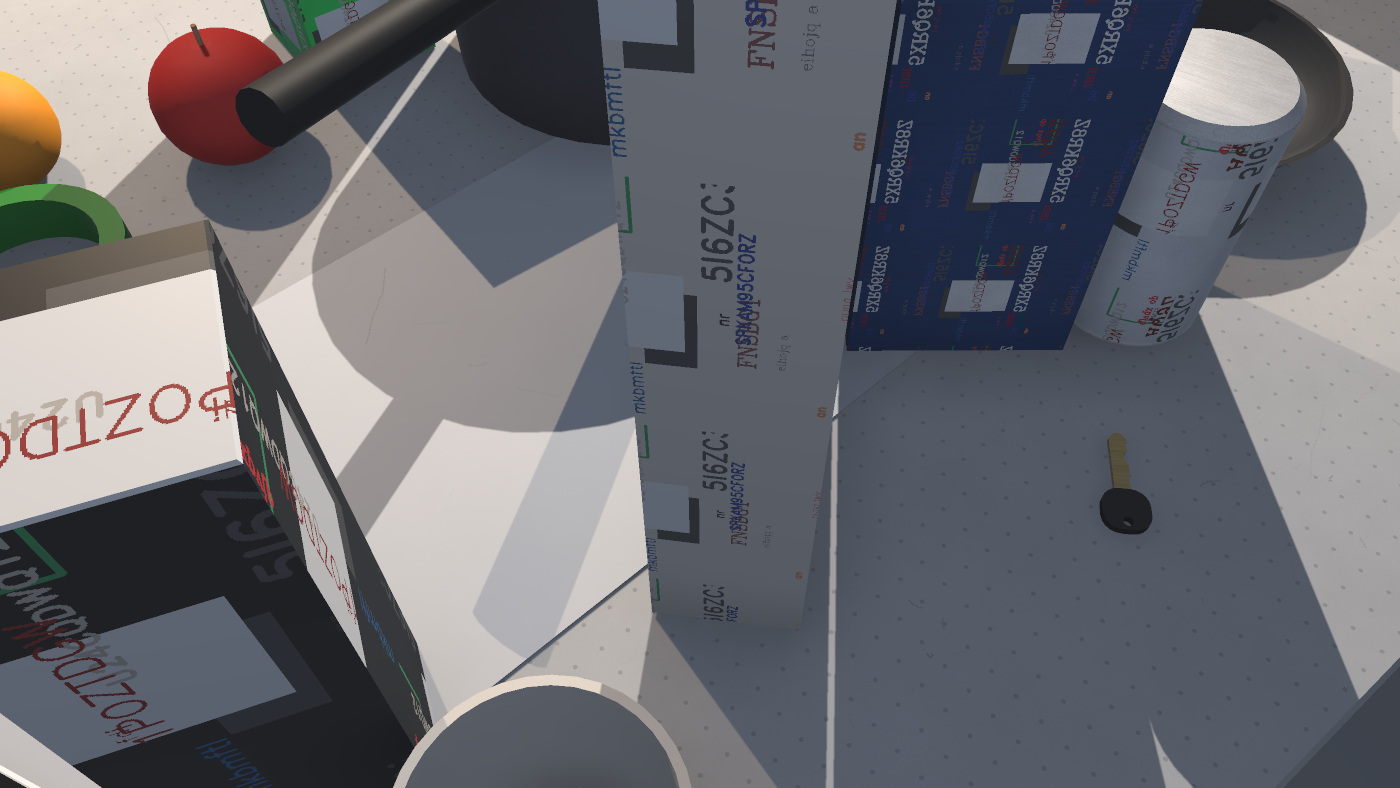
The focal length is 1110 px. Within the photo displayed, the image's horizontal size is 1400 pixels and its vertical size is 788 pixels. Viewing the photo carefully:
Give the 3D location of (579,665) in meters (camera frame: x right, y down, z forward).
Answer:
(-0.044, 0.098, 0.403)

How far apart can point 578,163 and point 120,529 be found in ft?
1.29

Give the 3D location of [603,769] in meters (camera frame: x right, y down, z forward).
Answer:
(-0.031, 0.119, 0.353)

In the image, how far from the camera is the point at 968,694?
39.5 cm

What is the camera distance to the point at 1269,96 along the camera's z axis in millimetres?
404

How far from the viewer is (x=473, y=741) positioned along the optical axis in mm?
313

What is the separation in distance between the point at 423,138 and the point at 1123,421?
14.56 inches

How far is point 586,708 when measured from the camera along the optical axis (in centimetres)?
31.3

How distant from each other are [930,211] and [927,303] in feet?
0.17

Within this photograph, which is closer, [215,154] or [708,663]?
[708,663]

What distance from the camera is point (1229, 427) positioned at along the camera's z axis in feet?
1.52

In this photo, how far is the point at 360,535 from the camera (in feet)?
1.10

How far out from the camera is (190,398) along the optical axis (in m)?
0.21

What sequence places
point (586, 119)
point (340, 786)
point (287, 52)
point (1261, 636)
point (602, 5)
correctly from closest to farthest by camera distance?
point (602, 5), point (340, 786), point (1261, 636), point (586, 119), point (287, 52)

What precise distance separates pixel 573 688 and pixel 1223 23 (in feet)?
1.71

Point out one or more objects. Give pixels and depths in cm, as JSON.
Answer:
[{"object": "key", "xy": [1123, 495], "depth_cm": 44.1}]

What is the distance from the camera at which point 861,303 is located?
1.520 feet

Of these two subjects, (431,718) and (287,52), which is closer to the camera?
(431,718)
